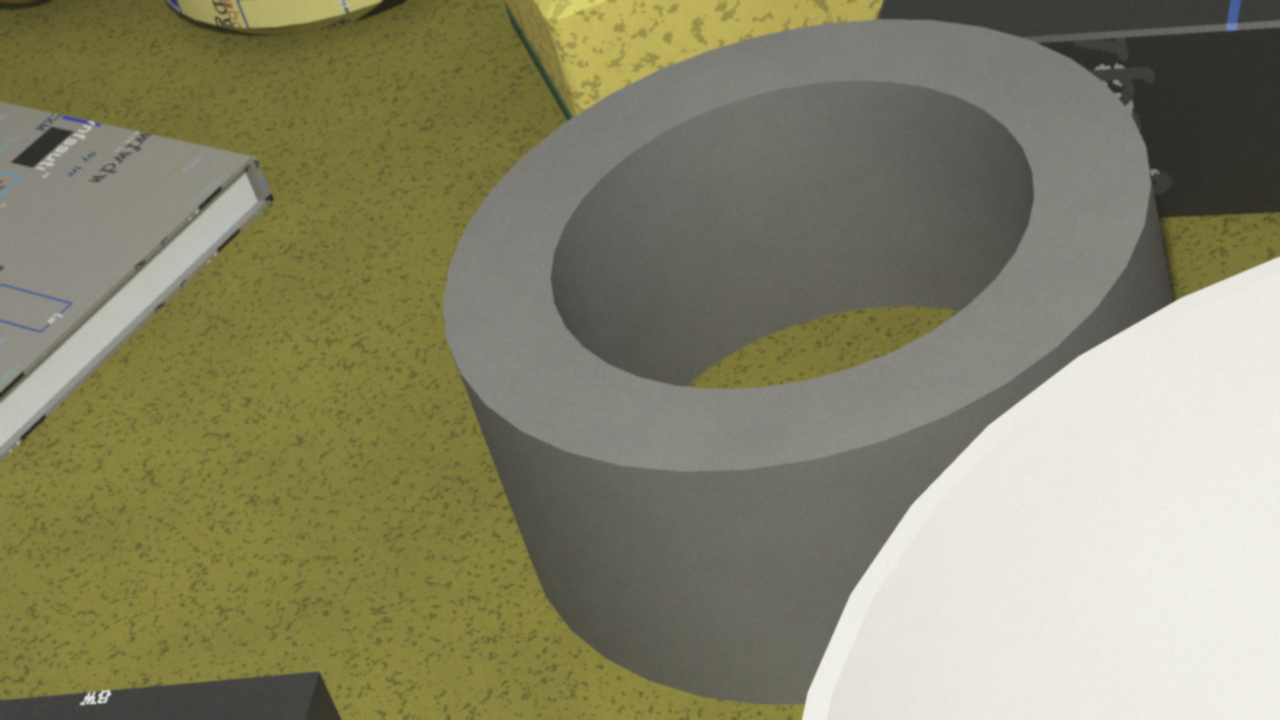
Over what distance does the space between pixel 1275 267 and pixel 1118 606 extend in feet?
0.164

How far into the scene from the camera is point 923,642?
35.8cm

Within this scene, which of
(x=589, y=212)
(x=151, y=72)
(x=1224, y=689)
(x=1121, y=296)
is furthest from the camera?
(x=151, y=72)

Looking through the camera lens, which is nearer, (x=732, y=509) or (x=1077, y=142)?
(x=732, y=509)

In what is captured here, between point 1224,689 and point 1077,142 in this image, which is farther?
point 1077,142

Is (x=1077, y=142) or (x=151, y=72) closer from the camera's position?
(x=1077, y=142)

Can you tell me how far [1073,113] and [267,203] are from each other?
19.1 cm

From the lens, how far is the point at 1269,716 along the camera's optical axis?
38.1 centimetres

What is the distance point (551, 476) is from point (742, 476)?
0.034 meters

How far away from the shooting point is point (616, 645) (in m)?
0.440

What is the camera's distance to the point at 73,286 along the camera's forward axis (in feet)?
1.784

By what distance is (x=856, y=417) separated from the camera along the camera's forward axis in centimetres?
40.0

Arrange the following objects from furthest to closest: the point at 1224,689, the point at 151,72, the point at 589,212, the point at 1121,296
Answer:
the point at 151,72, the point at 589,212, the point at 1121,296, the point at 1224,689

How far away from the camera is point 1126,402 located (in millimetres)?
378

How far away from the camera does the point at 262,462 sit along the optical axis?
0.506m

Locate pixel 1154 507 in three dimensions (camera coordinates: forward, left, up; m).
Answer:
(0.381, -0.069, -0.020)

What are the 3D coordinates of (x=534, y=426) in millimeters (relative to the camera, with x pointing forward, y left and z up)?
(417, 15, -10)

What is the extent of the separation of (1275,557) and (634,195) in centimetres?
13.2

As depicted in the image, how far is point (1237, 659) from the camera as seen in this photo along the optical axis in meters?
0.382

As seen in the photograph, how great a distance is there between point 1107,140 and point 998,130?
0.020 metres

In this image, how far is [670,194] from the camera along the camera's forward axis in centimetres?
47.3

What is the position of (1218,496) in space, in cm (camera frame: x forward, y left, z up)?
(38.4, -7.8, -1.8)

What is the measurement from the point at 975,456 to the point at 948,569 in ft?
0.051
